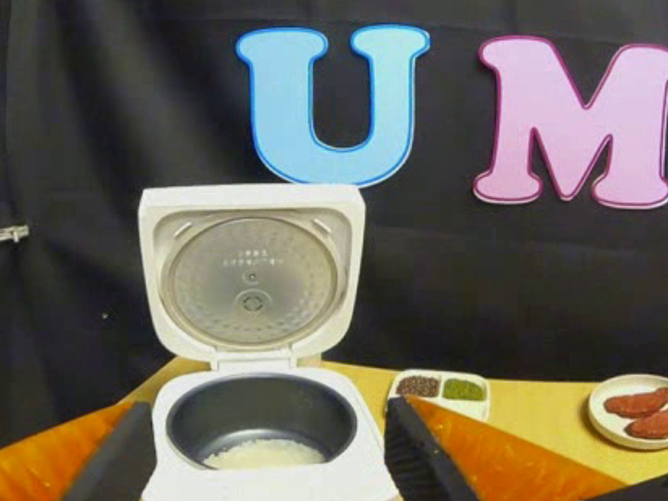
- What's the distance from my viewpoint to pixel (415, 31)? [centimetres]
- 76.4 centimetres from the camera.
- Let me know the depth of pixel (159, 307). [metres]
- 0.566 metres or so.
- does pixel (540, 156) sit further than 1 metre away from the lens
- no
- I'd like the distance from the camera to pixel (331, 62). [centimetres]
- The camera is 80.9 centimetres from pixel (331, 62).
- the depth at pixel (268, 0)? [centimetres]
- Estimated at 78.6 centimetres.
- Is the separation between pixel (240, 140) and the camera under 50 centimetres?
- no
